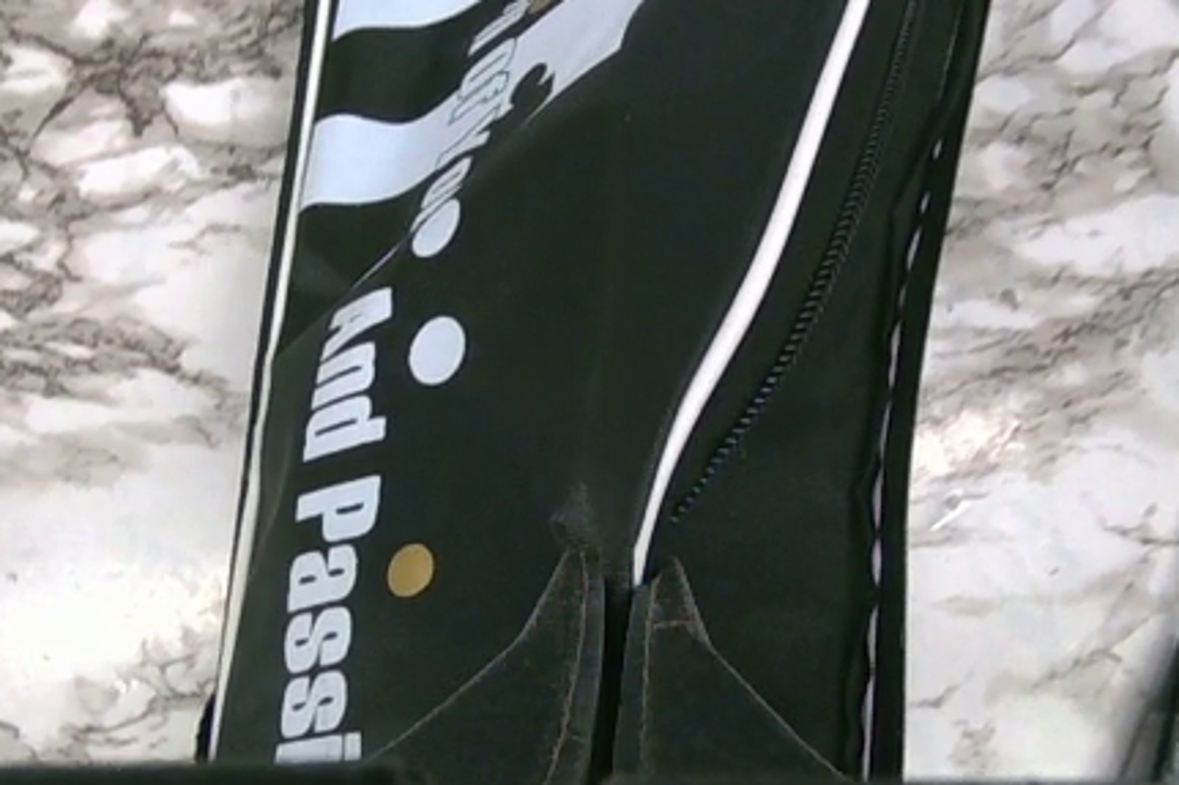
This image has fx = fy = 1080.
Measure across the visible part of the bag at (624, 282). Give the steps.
Actual size ≈ 19.5 cm
Edges: (278, 240), (925, 319)
Size in pixels = √((925 - 278)² + (319 - 240)²) = 652 px
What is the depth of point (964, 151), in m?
0.351
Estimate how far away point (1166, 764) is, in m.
0.304
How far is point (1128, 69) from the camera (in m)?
0.368
